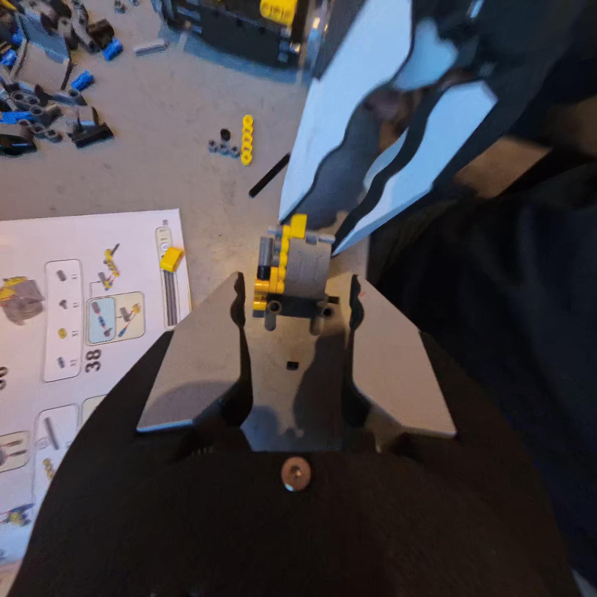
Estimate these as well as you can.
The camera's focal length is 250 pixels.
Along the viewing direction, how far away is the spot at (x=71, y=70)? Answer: 17.4 cm.
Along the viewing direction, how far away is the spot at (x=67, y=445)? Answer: 12.7 cm.
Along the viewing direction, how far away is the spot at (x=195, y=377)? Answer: 7.4 cm.
